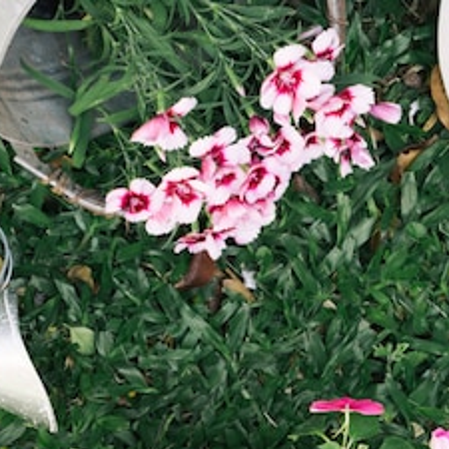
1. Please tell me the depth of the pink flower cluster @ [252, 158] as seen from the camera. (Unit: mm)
Roughly 1263 millimeters.
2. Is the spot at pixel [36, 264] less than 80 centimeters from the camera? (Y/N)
N.
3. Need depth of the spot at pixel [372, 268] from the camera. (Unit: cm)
Roughly 138.1 centimeters.
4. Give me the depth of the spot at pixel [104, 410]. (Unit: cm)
Roughly 138.2 centimeters.
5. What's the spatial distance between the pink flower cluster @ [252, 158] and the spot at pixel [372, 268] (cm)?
Roughly 15.9 centimeters.
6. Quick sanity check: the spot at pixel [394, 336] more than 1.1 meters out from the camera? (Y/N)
Y.
